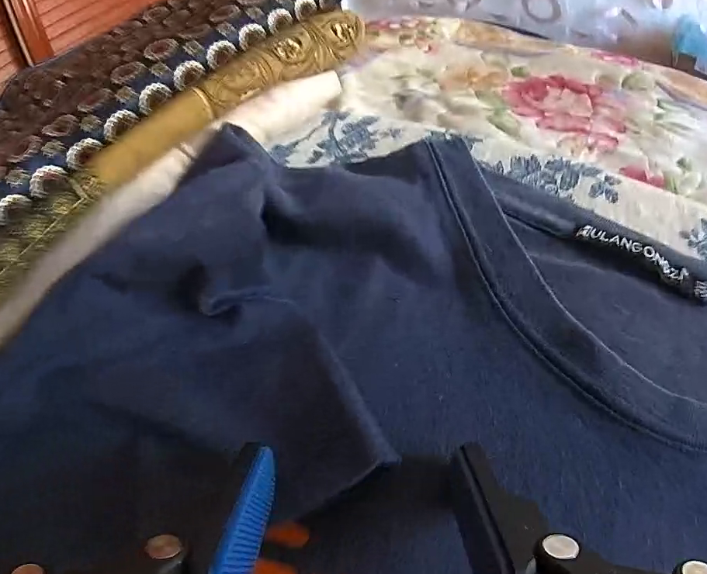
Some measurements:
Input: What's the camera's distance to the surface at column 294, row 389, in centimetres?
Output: roughly 12.8 cm
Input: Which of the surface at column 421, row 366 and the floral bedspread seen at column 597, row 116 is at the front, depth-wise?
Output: the surface at column 421, row 366
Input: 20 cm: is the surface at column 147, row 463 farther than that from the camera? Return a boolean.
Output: false
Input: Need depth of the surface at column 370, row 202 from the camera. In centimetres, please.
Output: roughly 17.8 cm
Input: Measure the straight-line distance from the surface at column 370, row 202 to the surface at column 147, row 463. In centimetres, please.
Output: roughly 11.7 cm
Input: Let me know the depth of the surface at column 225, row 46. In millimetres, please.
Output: roughly 235 mm
